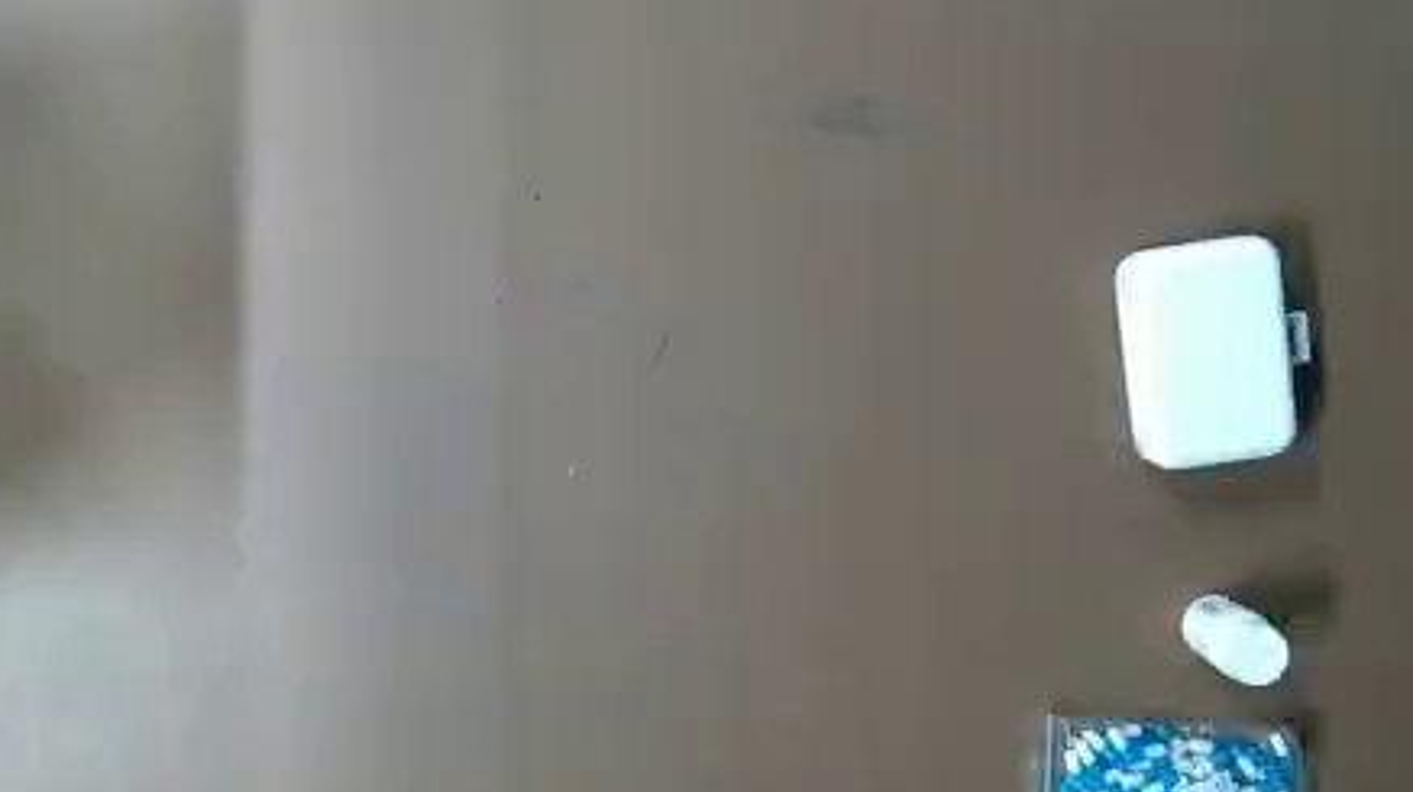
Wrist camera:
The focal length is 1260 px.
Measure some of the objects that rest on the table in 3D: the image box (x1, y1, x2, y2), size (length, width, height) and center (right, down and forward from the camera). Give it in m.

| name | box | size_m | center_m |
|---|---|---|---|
| white square box | [1116, 236, 1300, 469] | [0.108, 0.078, 0.032] | [0.244, -0.021, 0.621] |
| small white oval object | [1180, 595, 1290, 685] | [0.034, 0.032, 0.053] | [0.260, 0.120, 0.621] |

